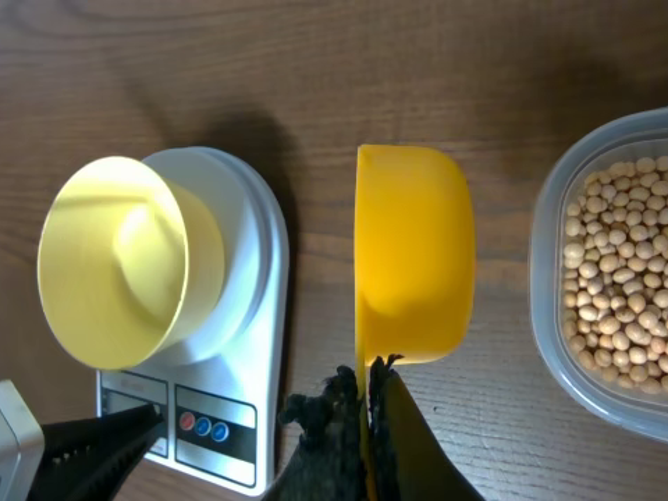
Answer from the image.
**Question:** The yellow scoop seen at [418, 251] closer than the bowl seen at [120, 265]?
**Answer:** Yes

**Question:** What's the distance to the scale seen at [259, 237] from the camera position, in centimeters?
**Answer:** About 27.1 centimeters

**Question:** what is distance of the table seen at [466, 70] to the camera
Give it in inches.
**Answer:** About 10.1 inches

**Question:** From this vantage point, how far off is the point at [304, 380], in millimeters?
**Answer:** About 290 millimeters

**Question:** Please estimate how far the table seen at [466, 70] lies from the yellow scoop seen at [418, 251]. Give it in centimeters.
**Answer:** About 19.8 centimeters

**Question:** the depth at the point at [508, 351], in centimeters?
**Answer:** About 23.9 centimeters

